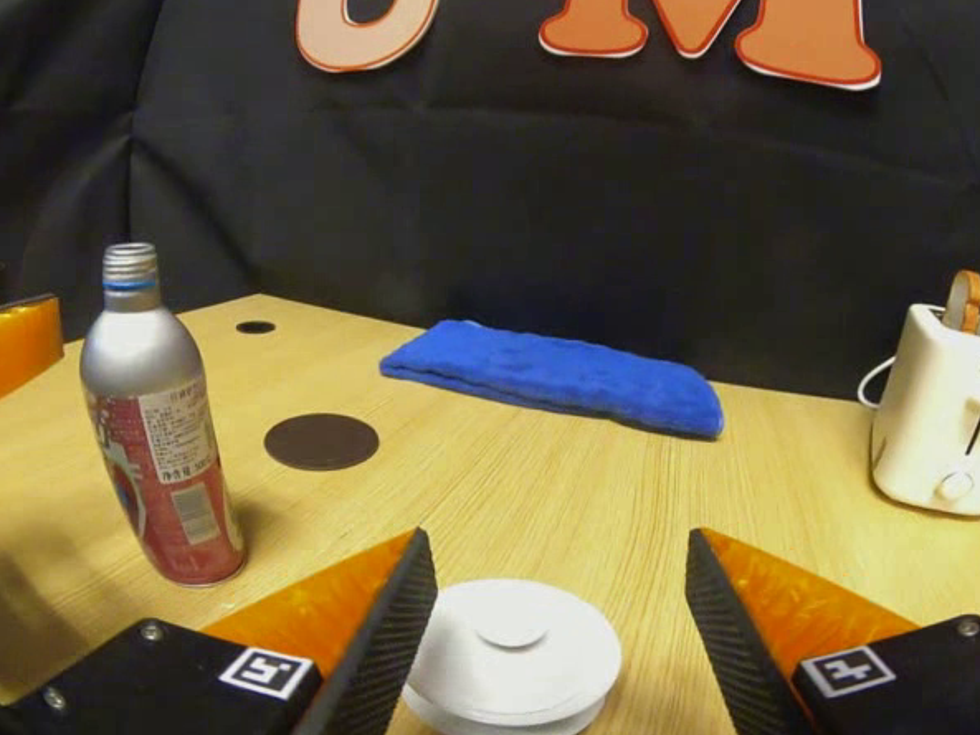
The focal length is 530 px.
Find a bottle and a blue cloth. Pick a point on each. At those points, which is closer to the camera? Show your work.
Bottle: at (144, 370), depth ≈ 18.1 cm
Blue cloth: at (511, 367), depth ≈ 59.3 cm
Depths: 18.1 < 59.3
Closer to the camera: bottle
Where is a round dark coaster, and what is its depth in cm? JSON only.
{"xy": [313, 441], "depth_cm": 42.1}
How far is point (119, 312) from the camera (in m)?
0.18
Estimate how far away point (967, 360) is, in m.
0.31
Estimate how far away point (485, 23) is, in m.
0.56
